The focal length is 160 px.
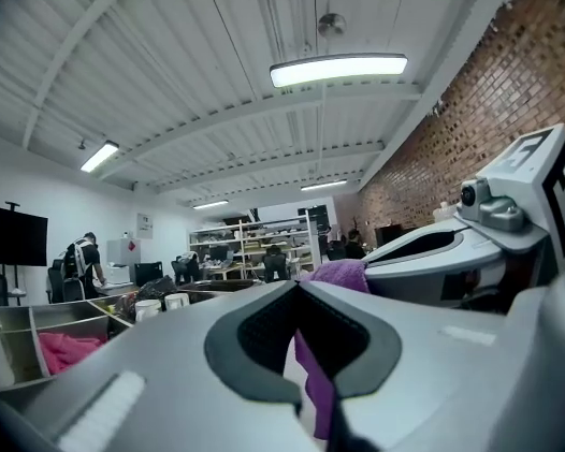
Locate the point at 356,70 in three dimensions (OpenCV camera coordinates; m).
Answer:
(0.648, -1.375, 0.953)

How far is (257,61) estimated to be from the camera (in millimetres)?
1265

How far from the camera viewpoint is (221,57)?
1150 mm

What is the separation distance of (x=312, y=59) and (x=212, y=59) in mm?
1161

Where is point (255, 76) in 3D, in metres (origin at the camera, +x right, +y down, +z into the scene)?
(-0.374, -1.789, 1.464)

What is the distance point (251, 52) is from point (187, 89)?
3.124 feet

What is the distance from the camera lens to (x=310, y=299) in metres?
0.095

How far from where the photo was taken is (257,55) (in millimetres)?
1186

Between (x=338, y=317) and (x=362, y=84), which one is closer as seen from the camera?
(x=338, y=317)

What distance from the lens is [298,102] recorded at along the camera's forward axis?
1766mm

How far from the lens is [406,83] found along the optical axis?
57.01 inches

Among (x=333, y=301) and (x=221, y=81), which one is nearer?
(x=333, y=301)

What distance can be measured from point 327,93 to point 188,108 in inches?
77.27

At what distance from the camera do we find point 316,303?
0.292 feet

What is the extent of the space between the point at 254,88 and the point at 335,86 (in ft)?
3.694

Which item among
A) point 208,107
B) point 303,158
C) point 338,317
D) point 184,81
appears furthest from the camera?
point 303,158

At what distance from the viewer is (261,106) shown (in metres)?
1.860
